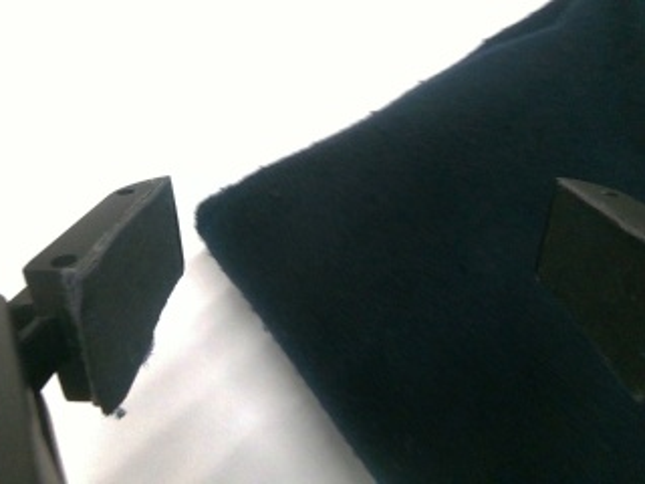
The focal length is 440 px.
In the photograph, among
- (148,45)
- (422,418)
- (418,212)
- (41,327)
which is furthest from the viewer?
(148,45)

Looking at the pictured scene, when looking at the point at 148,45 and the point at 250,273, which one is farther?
the point at 148,45

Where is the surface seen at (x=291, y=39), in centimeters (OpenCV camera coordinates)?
(-1.3, -8.7, 18.6)

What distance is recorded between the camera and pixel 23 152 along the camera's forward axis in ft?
0.51

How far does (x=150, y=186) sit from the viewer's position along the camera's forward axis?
9.5 centimetres

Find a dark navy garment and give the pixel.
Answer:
[468, 251]

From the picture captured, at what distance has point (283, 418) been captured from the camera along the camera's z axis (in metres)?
0.14

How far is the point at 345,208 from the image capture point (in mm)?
145

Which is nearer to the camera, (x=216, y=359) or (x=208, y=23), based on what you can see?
(x=216, y=359)

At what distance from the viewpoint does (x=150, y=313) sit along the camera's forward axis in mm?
89

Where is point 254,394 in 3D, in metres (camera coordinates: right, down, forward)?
(-0.021, 0.048, 0.137)

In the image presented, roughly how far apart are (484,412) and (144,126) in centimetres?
15.4

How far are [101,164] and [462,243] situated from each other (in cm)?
13.0

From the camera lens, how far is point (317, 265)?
0.458 ft

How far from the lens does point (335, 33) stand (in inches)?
7.49

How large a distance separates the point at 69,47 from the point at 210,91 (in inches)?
2.30

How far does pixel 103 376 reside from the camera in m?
0.07

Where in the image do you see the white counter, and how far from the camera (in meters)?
[107,91], 0.168 meters

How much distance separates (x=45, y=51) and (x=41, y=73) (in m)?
0.01
